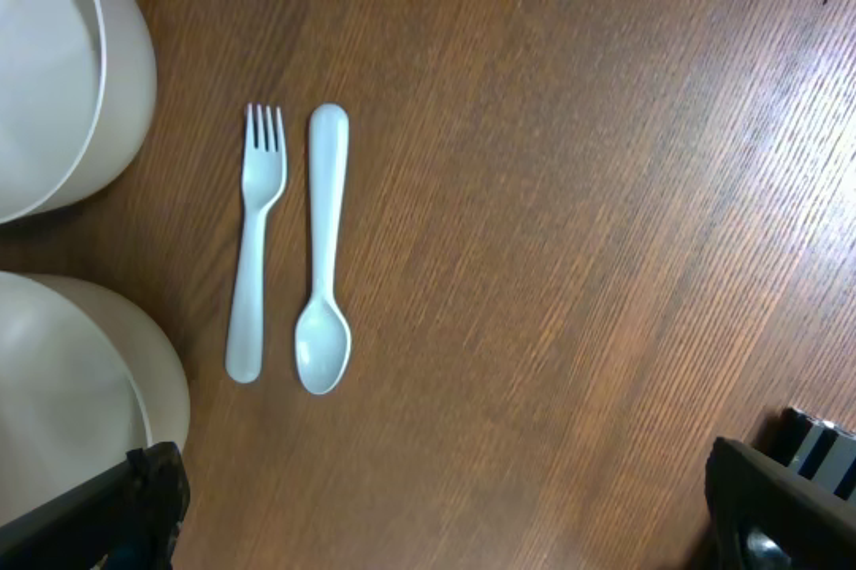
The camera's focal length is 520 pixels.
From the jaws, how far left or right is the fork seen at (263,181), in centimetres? 9.7 centimetres to the left
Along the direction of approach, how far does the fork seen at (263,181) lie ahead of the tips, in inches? 8.5 inches
